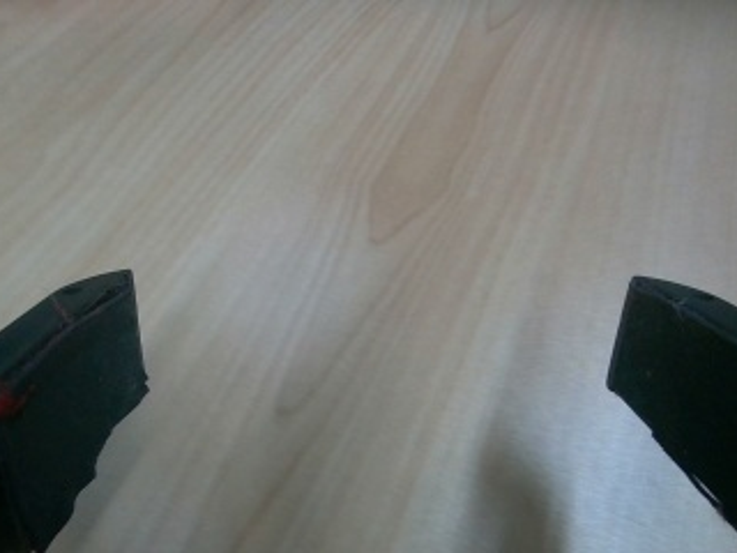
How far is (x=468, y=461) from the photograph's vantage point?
11.6 centimetres

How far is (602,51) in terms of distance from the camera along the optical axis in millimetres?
209

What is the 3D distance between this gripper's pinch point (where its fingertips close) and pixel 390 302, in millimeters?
27

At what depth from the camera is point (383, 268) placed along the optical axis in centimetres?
14.7

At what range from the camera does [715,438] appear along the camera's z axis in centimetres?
7.5

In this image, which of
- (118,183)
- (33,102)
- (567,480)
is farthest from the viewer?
(33,102)

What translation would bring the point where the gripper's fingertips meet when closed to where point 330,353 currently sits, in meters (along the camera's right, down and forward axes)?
(-0.011, 0.014, 0.018)

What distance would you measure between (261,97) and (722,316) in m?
0.169

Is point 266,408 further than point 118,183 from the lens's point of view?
No

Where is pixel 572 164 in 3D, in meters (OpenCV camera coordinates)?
(0.067, -0.037, 0.172)

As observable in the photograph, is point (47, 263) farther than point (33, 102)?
No

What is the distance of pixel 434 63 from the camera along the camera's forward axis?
206 millimetres

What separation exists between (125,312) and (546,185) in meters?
0.135

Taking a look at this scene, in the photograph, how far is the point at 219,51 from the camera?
0.212m

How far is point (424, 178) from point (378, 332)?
6.0 centimetres

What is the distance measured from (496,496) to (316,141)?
12.7 centimetres

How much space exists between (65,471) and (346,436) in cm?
6.5

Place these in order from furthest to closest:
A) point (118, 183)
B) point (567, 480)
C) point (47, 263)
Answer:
point (118, 183)
point (47, 263)
point (567, 480)

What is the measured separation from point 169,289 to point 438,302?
0.255 feet

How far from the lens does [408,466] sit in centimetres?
11.5

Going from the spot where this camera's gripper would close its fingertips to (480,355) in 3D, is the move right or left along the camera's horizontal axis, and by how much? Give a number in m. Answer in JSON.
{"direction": "right", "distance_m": 0.027}

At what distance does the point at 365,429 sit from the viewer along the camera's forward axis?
119 millimetres

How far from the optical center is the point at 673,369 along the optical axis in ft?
0.266

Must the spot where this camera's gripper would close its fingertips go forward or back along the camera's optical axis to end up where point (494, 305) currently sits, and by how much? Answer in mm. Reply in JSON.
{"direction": "forward", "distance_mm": 27}

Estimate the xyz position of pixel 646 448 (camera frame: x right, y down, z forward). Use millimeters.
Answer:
(63, 39, 118)

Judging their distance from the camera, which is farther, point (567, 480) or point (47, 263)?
point (47, 263)

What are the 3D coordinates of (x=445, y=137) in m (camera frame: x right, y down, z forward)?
(0.027, -0.049, 0.179)
